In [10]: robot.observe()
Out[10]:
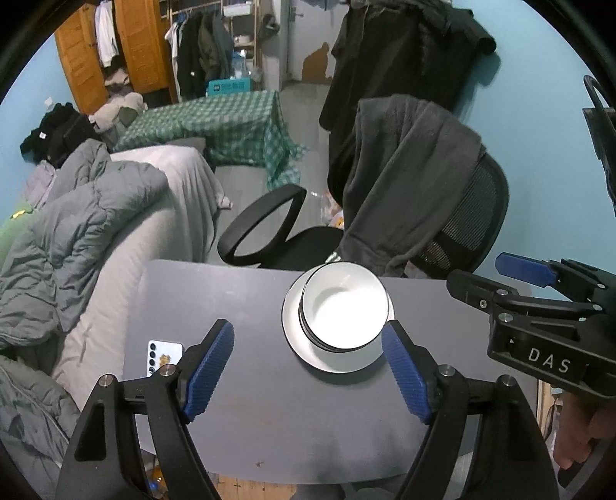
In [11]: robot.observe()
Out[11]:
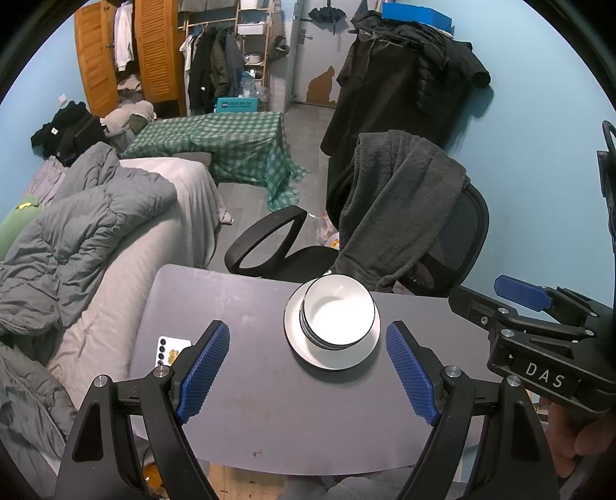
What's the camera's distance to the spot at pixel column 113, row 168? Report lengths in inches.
32.3
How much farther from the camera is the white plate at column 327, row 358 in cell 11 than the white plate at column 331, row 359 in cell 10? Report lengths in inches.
1.8
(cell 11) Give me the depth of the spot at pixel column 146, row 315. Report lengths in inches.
14.7
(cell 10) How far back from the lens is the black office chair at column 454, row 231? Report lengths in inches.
18.2
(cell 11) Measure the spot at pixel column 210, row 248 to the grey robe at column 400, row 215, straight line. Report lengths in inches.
38.8
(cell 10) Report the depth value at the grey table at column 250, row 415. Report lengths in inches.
11.5
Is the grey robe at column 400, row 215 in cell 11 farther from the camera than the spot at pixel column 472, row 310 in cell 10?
yes
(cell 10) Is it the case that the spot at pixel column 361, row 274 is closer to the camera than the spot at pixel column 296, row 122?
yes
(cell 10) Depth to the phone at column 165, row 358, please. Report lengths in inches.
12.2
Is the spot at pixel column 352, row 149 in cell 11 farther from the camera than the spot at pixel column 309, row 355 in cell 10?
yes
